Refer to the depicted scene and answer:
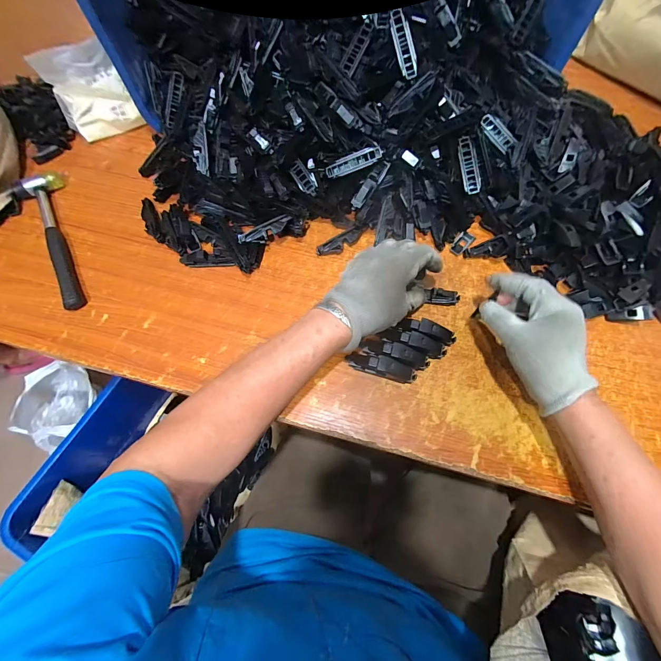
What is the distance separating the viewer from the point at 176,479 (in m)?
0.25

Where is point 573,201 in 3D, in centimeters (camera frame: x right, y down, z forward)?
(30.5, -16.2, 39.8)

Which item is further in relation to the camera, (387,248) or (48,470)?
(48,470)

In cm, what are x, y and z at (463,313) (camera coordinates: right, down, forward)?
(16.9, -2.1, 40.2)

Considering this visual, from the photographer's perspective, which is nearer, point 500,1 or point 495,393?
point 495,393

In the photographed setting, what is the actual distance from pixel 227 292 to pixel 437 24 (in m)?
0.44

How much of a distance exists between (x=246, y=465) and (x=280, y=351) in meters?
0.55

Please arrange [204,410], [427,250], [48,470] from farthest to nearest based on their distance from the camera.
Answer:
[48,470], [427,250], [204,410]

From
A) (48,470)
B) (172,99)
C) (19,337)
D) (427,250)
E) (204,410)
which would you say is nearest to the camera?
(204,410)

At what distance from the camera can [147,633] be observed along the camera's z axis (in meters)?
0.17

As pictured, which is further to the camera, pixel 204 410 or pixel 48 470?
pixel 48 470

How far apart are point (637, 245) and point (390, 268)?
0.32 metres

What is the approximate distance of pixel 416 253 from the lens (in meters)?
0.34

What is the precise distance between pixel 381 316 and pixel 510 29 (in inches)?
16.92

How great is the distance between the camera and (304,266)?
434 mm

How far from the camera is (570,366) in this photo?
28.5cm

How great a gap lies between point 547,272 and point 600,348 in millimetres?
111

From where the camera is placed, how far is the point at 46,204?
1.515ft

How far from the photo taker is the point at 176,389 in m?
0.37

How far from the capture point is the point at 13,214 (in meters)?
0.47

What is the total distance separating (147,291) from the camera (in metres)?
0.42

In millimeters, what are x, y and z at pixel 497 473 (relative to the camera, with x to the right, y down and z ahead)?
(175, 150, 332)

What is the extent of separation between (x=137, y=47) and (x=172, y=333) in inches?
15.93
